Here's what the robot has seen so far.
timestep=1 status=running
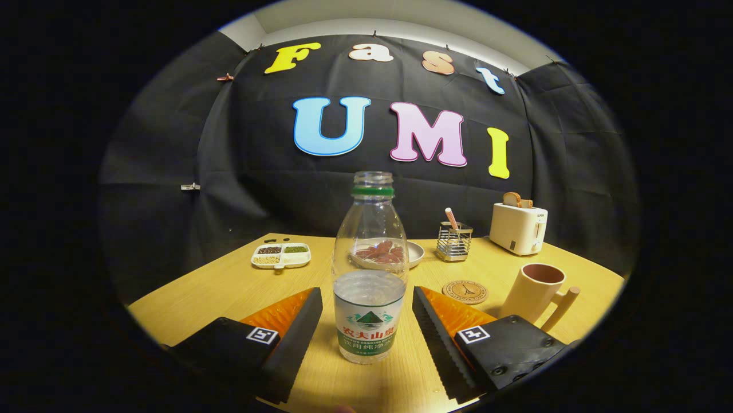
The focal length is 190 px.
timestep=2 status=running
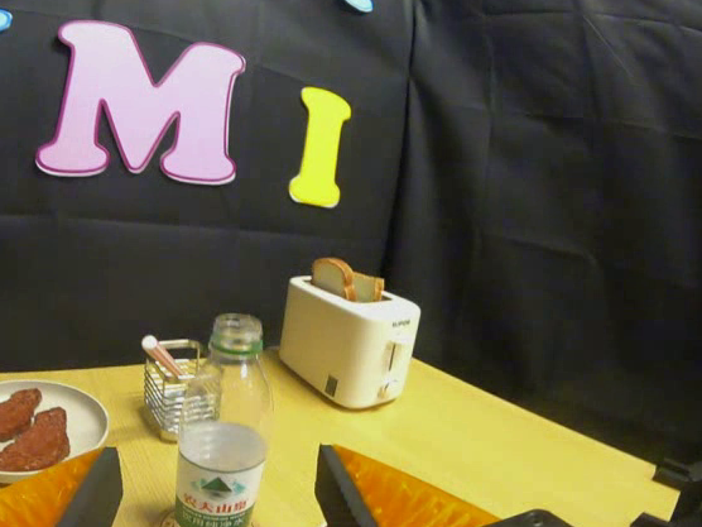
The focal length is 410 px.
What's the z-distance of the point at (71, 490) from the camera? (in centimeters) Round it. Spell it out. eight centimetres
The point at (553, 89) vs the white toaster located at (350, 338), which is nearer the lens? the white toaster located at (350, 338)
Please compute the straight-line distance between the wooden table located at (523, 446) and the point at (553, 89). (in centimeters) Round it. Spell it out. one hundred centimetres
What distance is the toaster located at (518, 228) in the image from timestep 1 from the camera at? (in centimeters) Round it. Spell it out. forty-seven centimetres
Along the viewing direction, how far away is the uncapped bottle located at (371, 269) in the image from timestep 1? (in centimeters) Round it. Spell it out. thirteen centimetres
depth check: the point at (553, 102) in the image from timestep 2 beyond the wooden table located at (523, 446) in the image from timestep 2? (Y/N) Y
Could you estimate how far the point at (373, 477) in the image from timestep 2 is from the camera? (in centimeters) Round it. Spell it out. twelve centimetres
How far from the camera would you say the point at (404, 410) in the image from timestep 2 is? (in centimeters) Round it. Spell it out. fifty-eight centimetres
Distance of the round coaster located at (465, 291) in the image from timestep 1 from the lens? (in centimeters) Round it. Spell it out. thirty centimetres
